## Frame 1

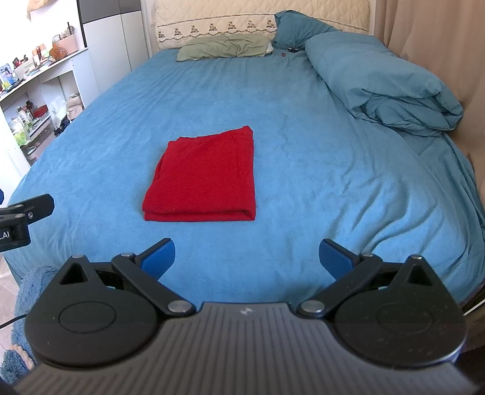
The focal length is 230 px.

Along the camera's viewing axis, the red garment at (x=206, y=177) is 474mm out.
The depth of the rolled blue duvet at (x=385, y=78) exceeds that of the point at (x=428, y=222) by 212mm.
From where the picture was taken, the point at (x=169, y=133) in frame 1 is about 658mm away.
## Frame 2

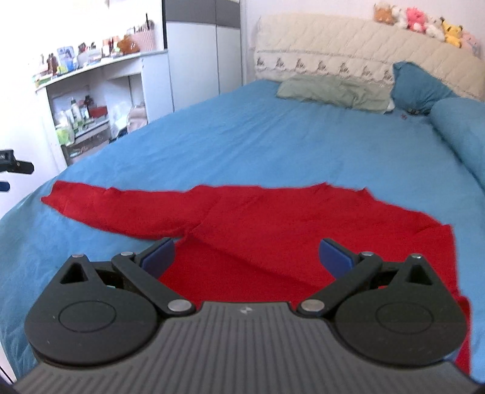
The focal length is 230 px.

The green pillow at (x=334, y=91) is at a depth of 1039mm.
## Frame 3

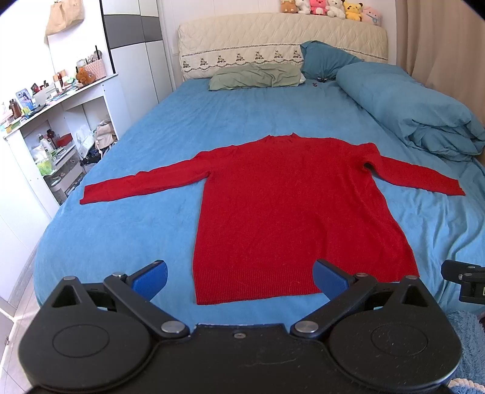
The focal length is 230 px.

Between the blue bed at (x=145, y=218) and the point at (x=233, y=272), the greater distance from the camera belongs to the blue bed at (x=145, y=218).
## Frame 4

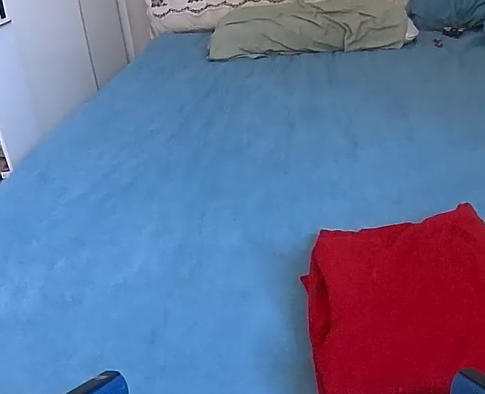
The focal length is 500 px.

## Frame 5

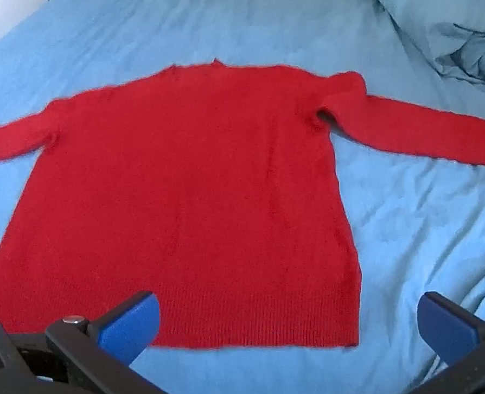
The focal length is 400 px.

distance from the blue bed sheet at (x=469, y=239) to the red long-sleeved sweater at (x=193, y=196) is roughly 337mm
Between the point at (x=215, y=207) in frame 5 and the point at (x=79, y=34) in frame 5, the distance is 801mm.
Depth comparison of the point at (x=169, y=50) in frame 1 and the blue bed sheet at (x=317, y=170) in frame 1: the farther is the point at (x=169, y=50) in frame 1.
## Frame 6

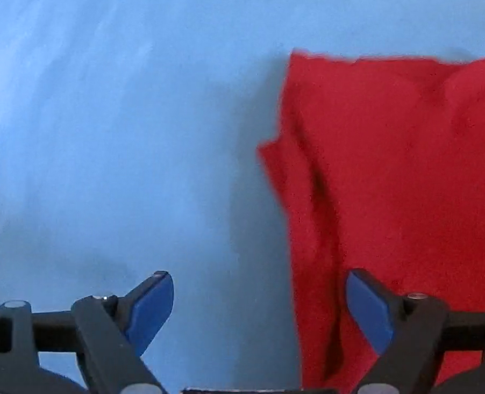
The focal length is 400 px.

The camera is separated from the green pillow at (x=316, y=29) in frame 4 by 1485mm.
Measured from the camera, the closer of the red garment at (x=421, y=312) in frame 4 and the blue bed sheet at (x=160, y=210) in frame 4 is the red garment.
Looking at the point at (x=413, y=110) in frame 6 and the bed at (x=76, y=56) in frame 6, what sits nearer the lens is the point at (x=413, y=110) in frame 6.
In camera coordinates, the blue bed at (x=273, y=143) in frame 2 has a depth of 628mm.
